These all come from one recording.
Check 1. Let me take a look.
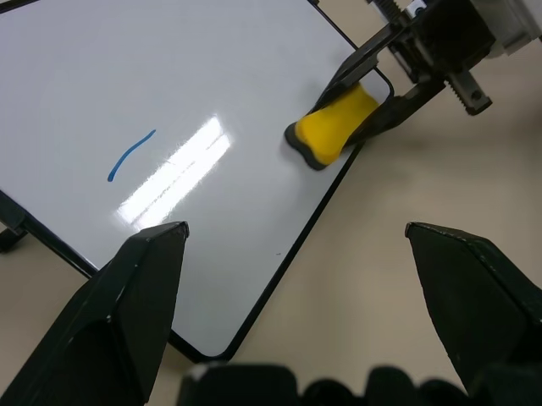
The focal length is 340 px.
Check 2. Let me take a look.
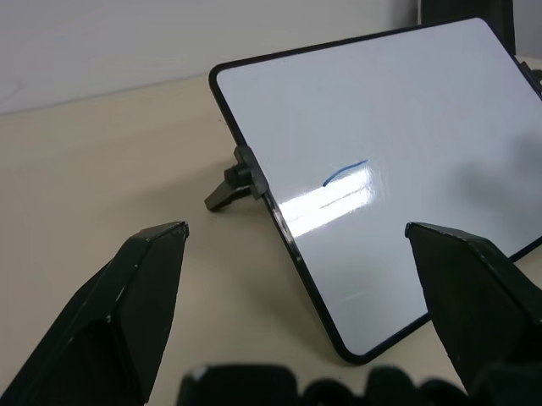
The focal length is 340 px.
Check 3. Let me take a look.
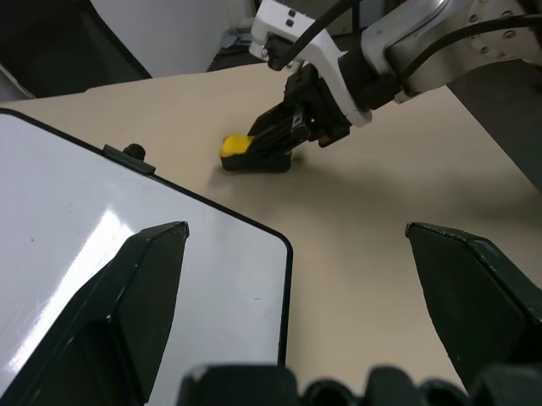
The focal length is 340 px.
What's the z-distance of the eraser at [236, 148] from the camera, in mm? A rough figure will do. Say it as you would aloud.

Three hundred twenty-nine millimetres

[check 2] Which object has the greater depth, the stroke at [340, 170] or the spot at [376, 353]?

The stroke at [340, 170]

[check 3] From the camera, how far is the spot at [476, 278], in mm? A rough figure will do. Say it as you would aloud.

Seventy millimetres

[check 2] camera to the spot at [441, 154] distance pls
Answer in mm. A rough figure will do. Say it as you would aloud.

Two hundred forty-one millimetres

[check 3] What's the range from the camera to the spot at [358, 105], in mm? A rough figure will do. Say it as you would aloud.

Two hundred fifty-one millimetres

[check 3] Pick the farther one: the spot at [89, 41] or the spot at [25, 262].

The spot at [89, 41]

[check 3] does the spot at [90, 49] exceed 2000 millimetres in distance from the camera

No

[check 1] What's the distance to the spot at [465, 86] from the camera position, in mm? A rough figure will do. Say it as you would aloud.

One hundred ninety-one millimetres

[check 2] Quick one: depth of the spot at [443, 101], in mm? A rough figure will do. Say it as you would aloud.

Two hundred sixty-one millimetres

